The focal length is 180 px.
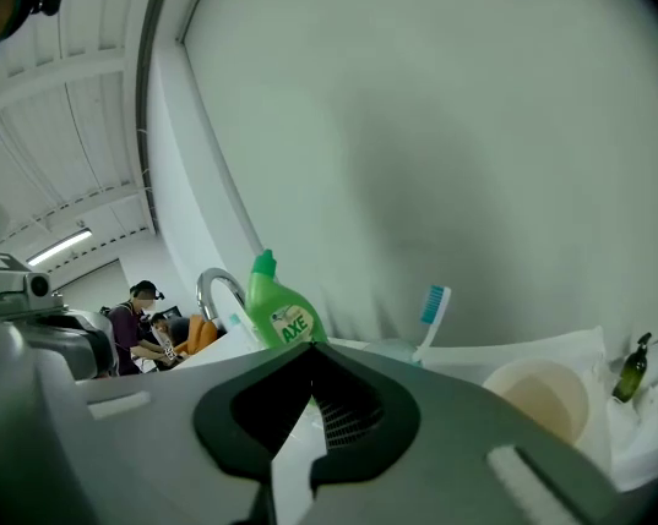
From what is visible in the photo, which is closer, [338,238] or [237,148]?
[338,238]

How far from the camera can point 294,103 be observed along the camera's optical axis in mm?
360

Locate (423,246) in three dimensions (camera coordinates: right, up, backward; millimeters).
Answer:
(185, 31, -344)

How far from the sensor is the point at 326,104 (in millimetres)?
324

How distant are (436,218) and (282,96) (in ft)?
1.54

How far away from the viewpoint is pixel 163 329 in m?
2.14

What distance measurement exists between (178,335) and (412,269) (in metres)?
3.07

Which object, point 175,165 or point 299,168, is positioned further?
point 175,165

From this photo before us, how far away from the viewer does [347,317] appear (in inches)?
21.93

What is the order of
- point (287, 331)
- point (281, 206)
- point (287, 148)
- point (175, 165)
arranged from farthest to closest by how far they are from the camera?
point (175, 165)
point (281, 206)
point (287, 148)
point (287, 331)

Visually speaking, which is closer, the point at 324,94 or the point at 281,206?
the point at 324,94

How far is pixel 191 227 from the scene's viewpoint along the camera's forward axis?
2.415 ft

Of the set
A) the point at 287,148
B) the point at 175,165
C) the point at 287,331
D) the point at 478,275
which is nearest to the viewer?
the point at 287,331

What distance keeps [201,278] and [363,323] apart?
42.9 cm

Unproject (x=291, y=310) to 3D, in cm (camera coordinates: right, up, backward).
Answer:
(-5.0, -6.3, -23.7)

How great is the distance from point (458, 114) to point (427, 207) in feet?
0.55

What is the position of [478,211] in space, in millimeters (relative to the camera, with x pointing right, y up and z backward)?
(251, 84, -260)

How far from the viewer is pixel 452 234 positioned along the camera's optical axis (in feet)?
0.99

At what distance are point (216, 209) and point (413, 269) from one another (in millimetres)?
666

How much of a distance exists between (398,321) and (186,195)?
88.2cm

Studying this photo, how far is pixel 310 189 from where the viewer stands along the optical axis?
44.6 cm

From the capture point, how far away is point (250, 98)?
0.42m

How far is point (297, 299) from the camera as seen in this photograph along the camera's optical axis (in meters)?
0.25
